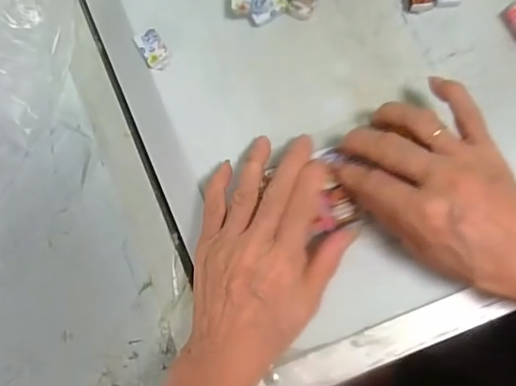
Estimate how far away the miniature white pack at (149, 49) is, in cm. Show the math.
Edge pixels: (143, 33), (164, 68)
Actual span ~ 2.9 cm
Span in the image = sqrt((164 - 143)**2 + (68 - 33)**2) = 41 px
Focal length ~ 480 px
Depth = focal length * actual span / span in the image = 480 * 2.9 / 41 = 34.0 cm
